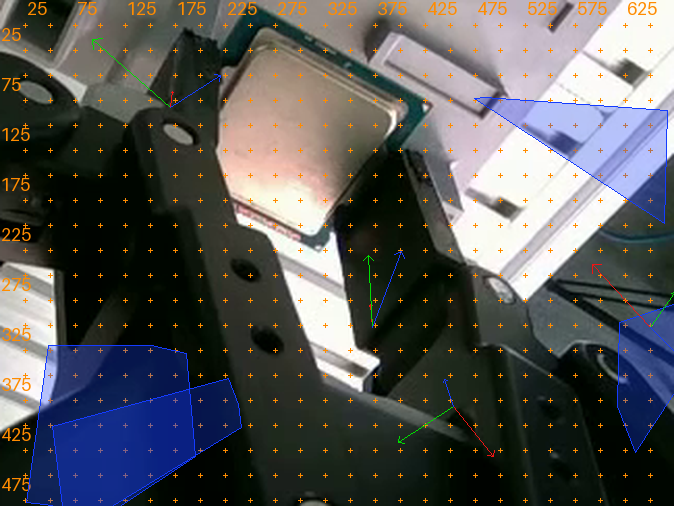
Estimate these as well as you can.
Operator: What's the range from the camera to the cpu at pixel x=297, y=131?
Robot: 147 millimetres
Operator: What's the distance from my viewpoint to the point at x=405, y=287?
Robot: 133 millimetres
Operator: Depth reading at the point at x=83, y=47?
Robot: 324 millimetres
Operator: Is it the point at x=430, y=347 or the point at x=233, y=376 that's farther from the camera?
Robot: the point at x=430, y=347
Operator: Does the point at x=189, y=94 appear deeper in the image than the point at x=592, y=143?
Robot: no
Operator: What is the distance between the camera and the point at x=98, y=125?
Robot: 112 millimetres
